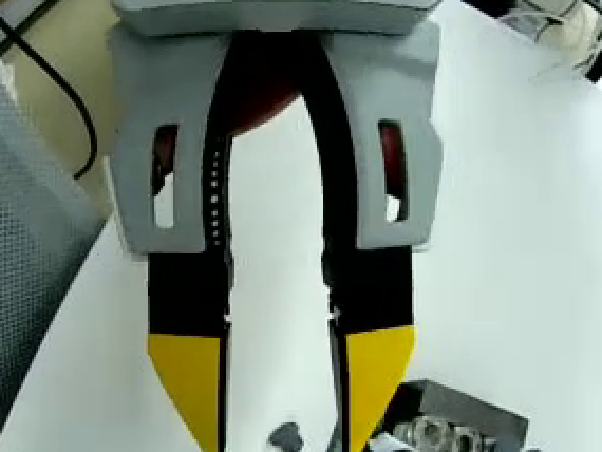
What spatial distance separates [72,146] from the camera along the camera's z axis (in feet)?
3.723

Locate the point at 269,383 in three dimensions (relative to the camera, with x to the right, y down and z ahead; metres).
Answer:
(-0.017, 0.090, 0.243)

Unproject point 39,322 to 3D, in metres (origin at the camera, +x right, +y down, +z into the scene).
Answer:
(-0.181, 0.064, 0.267)

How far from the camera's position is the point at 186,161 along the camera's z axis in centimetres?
10.4

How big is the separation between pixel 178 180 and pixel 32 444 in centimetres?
20.0

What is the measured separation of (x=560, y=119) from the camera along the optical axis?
44.4cm

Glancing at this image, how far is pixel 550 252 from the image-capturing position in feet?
1.119

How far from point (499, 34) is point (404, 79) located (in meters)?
0.504

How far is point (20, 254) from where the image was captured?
0.782ft

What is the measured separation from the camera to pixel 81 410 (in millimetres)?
212

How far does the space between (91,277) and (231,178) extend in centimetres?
11.5

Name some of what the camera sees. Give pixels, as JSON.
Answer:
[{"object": "glass vials", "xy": [455, 440]}]

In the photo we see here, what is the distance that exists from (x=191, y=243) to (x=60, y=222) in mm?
195

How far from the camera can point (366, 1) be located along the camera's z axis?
0.076 m

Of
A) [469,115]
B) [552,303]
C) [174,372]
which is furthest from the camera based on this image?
[469,115]

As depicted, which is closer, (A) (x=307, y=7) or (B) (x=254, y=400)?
(A) (x=307, y=7)

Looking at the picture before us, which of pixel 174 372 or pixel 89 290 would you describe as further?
pixel 89 290

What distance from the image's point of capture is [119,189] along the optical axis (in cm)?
10.4
